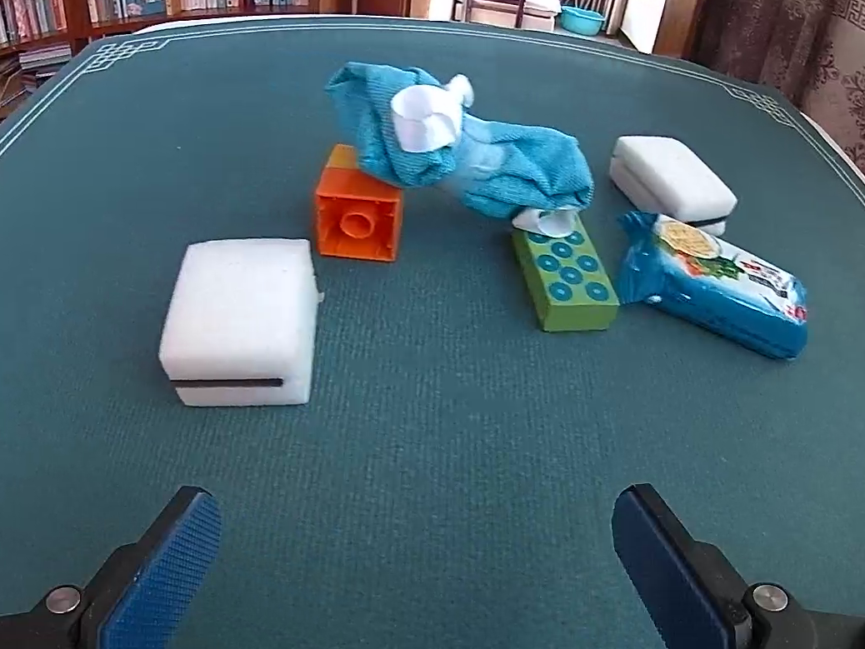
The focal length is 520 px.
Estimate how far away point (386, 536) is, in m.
0.139
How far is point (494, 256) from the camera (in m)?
0.215
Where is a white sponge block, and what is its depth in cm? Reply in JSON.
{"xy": [237, 340], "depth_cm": 14.4}
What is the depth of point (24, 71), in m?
1.136
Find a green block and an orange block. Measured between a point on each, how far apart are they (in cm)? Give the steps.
Green block: at (571, 287), depth: about 18.6 cm
Orange block: at (357, 212), depth: about 19.0 cm
Difference across the image: about 8.5 cm
Depth difference = 19.0 - 18.6 = 0.4 cm
Distance = sqrt(difference across the image^2 + depth difference^2) = sqrt(8.5^2 + 0.4^2) = 8.5 cm
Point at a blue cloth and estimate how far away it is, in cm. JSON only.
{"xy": [501, 171], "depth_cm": 18.5}
